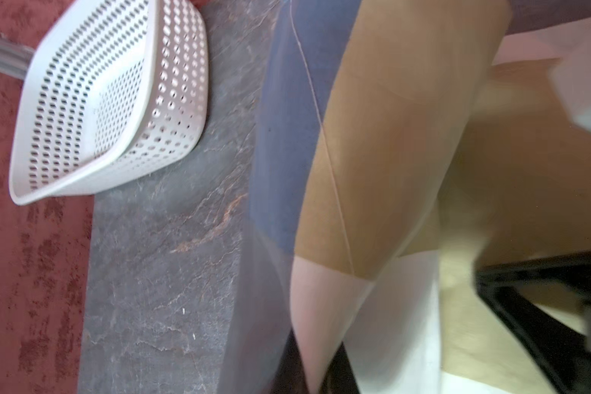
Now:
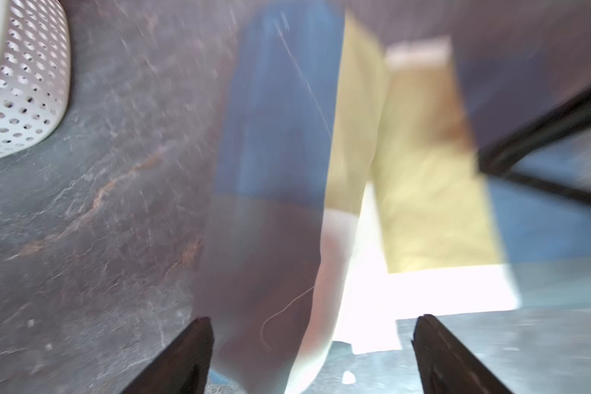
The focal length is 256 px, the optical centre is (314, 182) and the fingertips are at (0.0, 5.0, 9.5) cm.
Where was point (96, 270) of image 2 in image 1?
[225, 281]
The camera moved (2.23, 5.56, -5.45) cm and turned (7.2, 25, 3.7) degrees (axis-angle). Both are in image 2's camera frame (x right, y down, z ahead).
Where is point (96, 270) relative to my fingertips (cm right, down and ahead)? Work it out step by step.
In image 1: (225, 281)
Lens distortion: small
Without the rotation = (225, 281) rotated by (-7.2, -25, -3.7) degrees = (62, 373)
Parallax in y = 373 − 270 = 103 px
Pixels from centre = 373 − 182 = 191 px
Depth = (focal length × move down − pixels from centre × move ahead) ÷ parallax = (256 × 5.56 − 191 × (-5.45)) ÷ 103 = (1423.36 − (-1040.95)) ÷ 103 = 2464.31 ÷ 103 = 23.9 cm
Right of the camera ≈ -20.4 cm
Down from the camera ≈ 7.7 cm
Offset = (right, down, depth) − fingertips = (-20.4, 7.7, 23.9) − (0.0, 5.0, 9.5) = (-20.4, 2.7, 14.4) cm
Between the fingers? no
